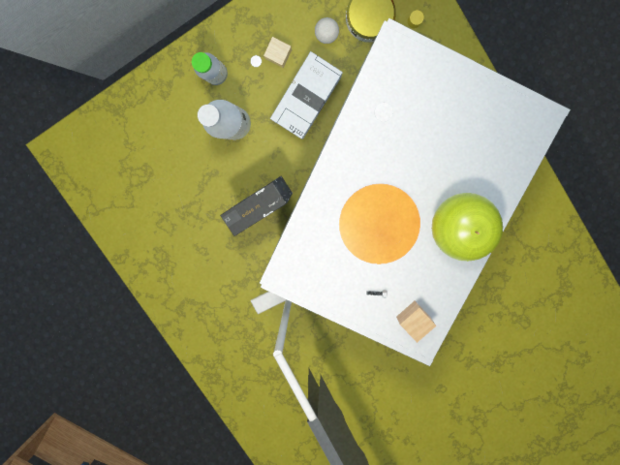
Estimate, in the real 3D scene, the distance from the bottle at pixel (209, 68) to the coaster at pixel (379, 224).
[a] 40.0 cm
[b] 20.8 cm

a

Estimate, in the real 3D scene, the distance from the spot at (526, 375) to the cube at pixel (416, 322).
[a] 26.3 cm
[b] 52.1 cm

b

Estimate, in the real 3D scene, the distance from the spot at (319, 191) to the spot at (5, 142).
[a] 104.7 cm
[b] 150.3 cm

b

